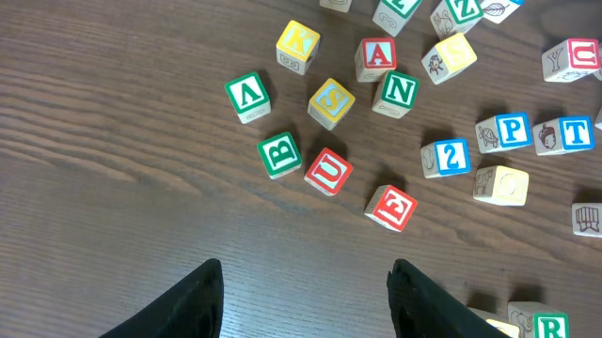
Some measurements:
Picture-wise, does getting the yellow cube located at (x=500, y=182) to the yellow-faced cube located at (x=333, y=99) require moving it down or up?
Answer:
up
which way does the yellow cube located at (x=500, y=182) need to move to get to the yellow-faced cube located at (x=333, y=99)? left or right?
Answer:
left
Is the axis the gripper points along more than 3 cm away from the red-edged block located at (x=331, y=169)?
Answer:
Yes
Would moving the gripper ahead by 14 cm carry its fingertips past the yellow-faced cube located at (x=333, y=99)?
Answer:
No
